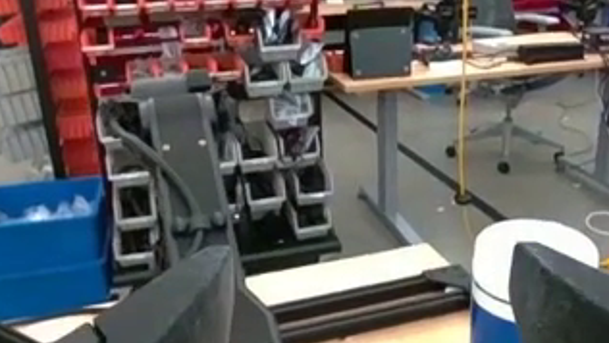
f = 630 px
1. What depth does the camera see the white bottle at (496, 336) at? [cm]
55
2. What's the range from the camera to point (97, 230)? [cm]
225
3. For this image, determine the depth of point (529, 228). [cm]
58
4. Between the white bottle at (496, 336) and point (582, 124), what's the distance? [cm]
366
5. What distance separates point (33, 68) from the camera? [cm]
247
